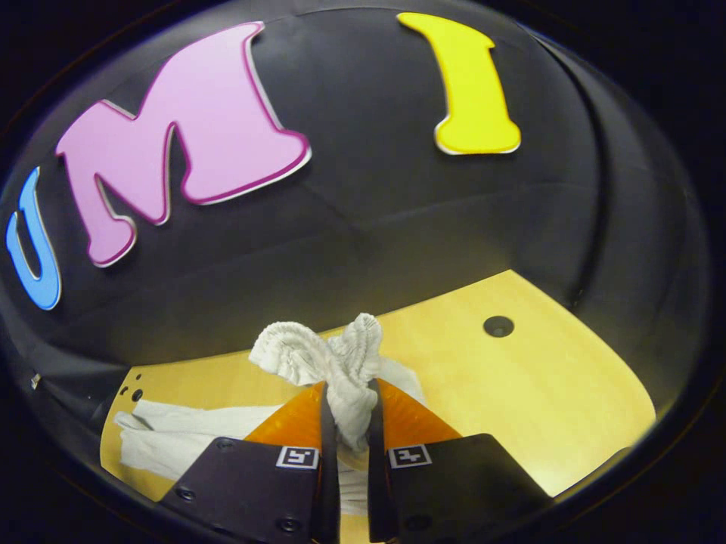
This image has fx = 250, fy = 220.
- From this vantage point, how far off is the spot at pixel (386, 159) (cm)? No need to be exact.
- 26 centimeters or so.
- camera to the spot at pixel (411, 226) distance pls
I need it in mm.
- About 324 millimeters from the camera.
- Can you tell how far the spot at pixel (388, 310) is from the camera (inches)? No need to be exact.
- I'd say 16 inches.
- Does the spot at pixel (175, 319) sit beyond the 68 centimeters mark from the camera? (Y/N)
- N
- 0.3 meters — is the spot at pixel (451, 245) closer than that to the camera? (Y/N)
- N
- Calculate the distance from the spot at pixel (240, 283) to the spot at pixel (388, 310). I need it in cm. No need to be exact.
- Around 24 centimeters.
